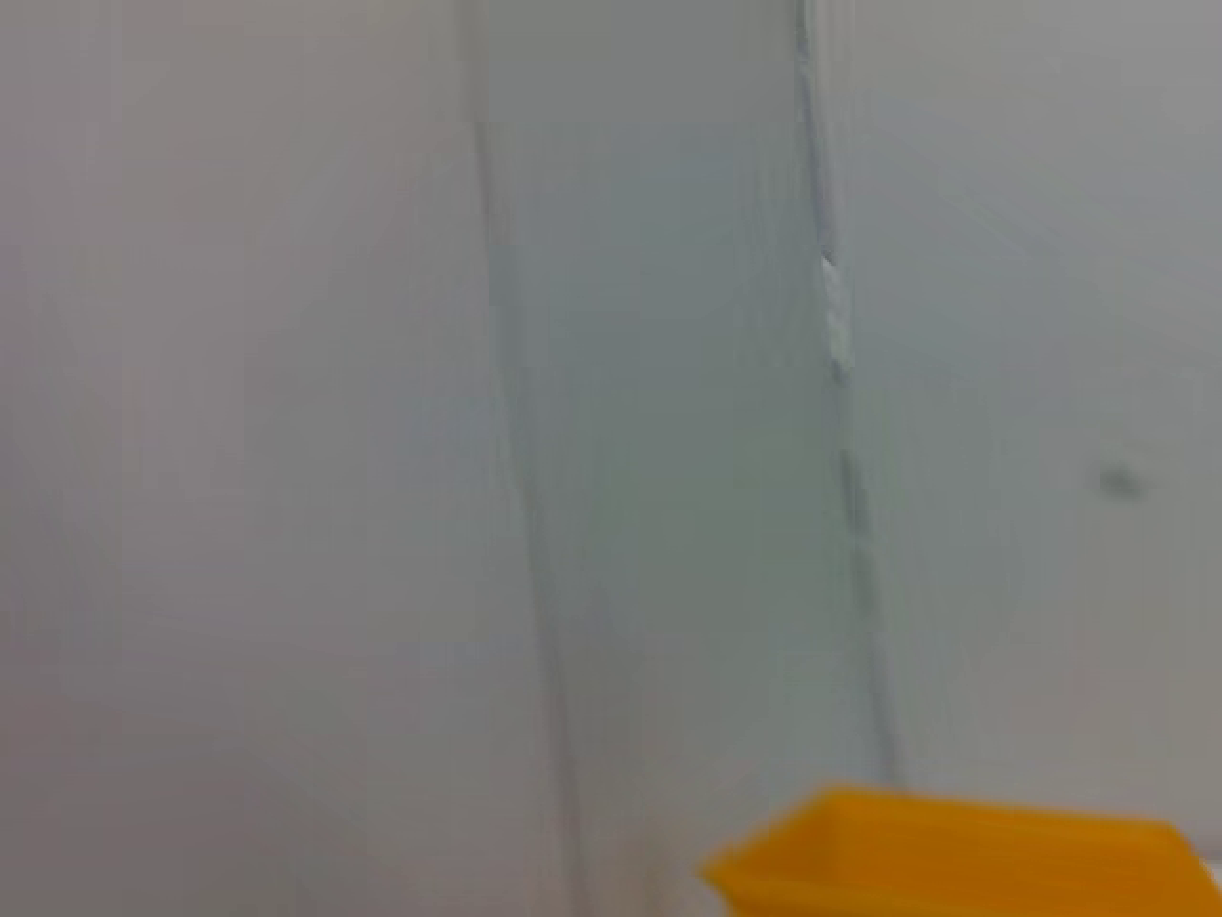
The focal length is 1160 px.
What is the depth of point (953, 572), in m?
0.925
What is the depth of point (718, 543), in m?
0.789
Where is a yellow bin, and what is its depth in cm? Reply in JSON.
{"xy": [974, 862], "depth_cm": 61.0}
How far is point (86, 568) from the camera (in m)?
0.440
